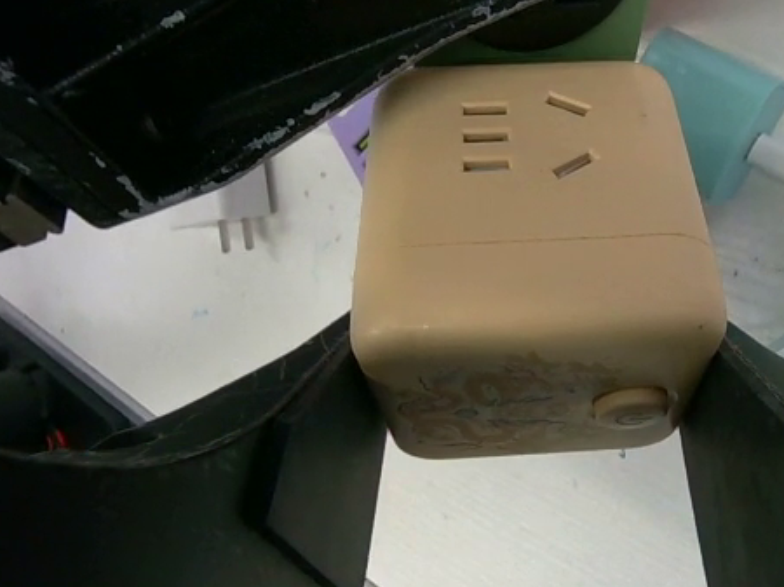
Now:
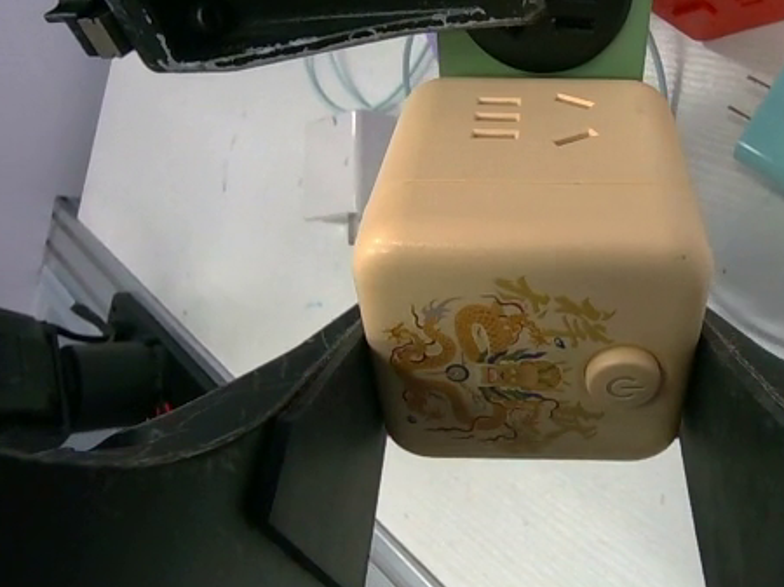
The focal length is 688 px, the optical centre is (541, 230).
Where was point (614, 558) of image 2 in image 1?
[535, 543]
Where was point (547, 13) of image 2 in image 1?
moved
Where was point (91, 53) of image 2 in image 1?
moved
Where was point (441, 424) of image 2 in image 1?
moved
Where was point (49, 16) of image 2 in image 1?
moved
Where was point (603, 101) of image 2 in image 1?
moved
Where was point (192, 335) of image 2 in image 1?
[75, 354]
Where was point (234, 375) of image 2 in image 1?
[127, 392]
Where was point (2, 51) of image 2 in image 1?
out of view
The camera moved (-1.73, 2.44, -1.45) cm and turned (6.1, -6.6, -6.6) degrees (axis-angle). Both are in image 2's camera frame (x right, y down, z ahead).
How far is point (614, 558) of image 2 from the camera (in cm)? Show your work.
In image 1: (535, 543)
Lens distortion: small
With the camera's turn undone = (535, 543) rotated by (-6.1, 6.6, 6.6) degrees = (574, 639)
Disparity in y = 639 − 558 = 81 px
Pixels from centre = 639 − 230 = 409 px
Depth = (focal length × move down − pixels from centre × move ahead) ÷ disparity = (688 × 2.44 − 409 × (-1.45)) ÷ 81 = (1678.72 − (-593.05)) ÷ 81 = 2271.77 ÷ 81 = 28.0 cm
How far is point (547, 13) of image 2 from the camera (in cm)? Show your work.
In image 1: it moved, so can't triangulate
Estimated depth ≈ 13.4 cm
